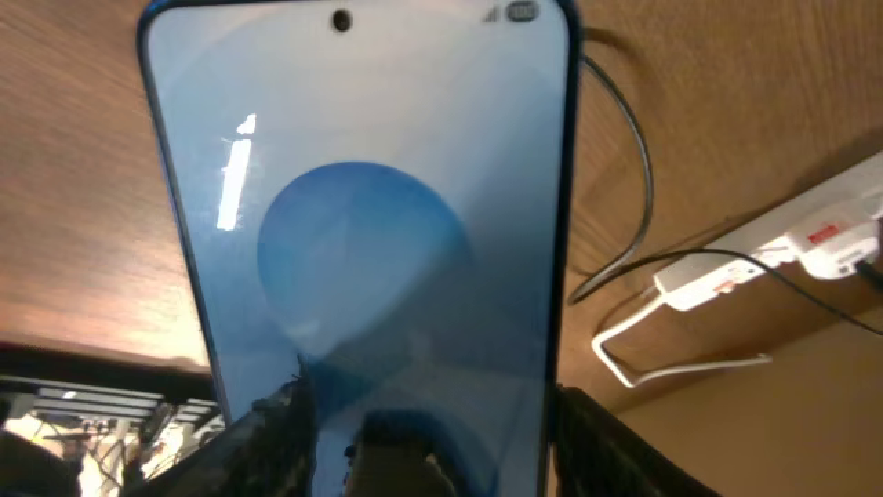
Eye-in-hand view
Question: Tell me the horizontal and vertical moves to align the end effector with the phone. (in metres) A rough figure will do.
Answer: 0.01 to the left, 0.06 up

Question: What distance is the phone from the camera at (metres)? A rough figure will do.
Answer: 0.07

